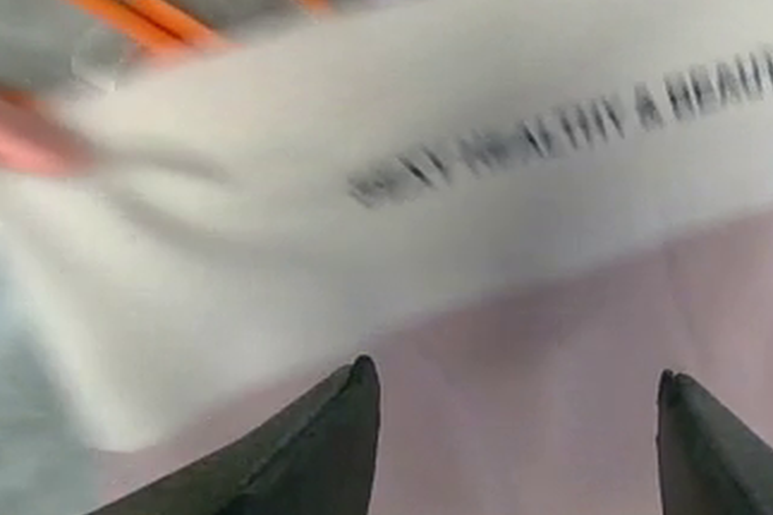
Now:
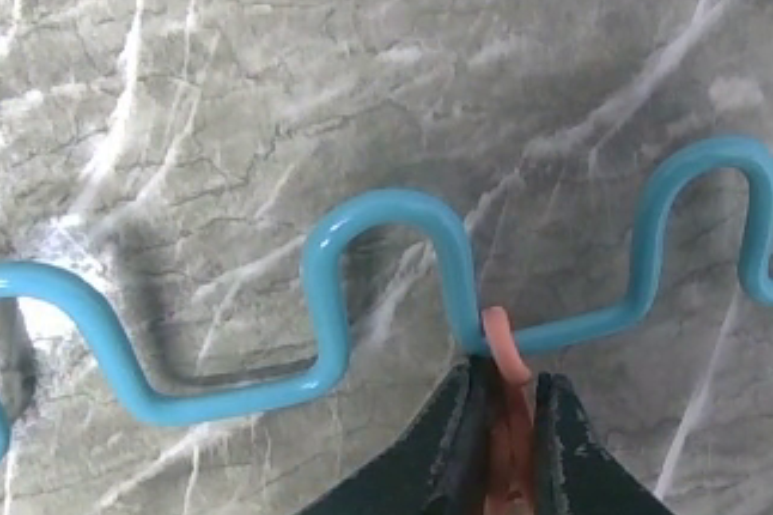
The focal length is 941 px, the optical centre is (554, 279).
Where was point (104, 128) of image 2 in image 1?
out of view
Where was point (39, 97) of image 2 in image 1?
out of view
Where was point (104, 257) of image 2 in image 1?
out of view
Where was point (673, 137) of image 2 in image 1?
out of view
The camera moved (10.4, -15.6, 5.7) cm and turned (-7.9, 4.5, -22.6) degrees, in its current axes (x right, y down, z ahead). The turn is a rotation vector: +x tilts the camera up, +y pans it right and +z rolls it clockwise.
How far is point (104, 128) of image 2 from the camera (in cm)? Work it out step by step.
Match in image 1: out of view, so can't triangulate
Depth ≈ 12.5 cm
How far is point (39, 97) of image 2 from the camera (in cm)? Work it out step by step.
Match in image 1: out of view, so can't triangulate
Depth ≈ 12.1 cm
